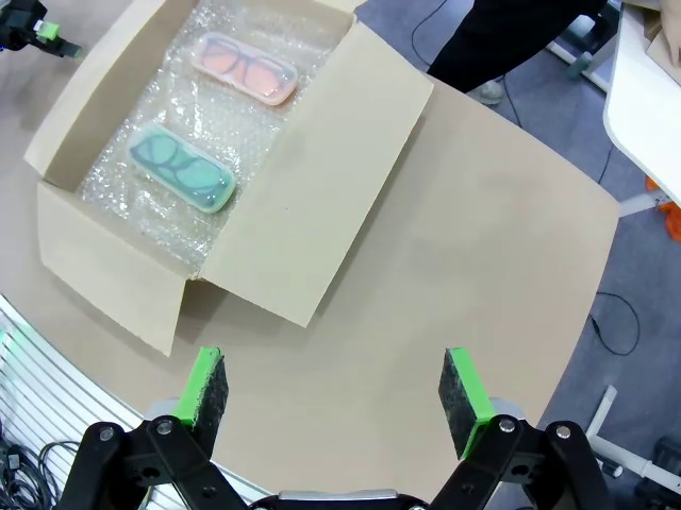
depth of the spot at <310, 247>:
405 mm
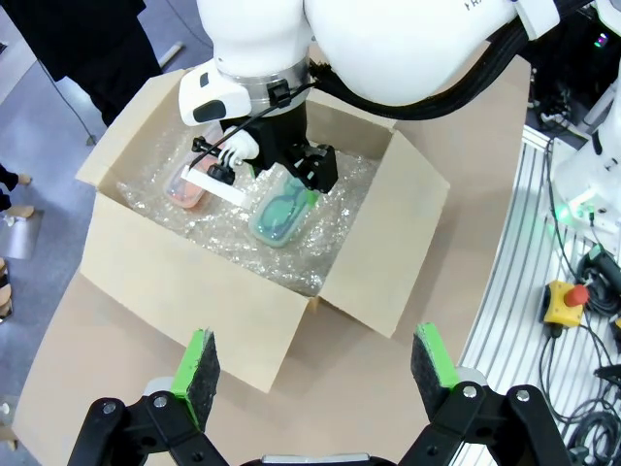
depth of the spot at <216, 98>:
296 mm
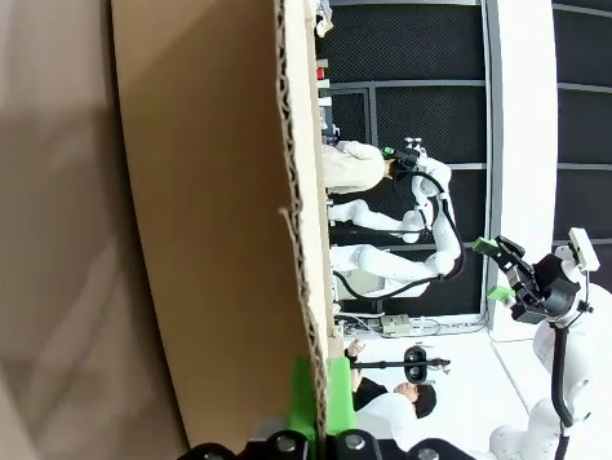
depth of the spot at <524, 41>:
4008 mm
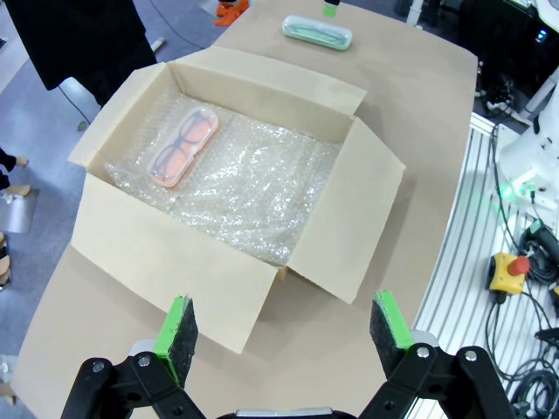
depth of the spot at <125, 121>:
487 mm
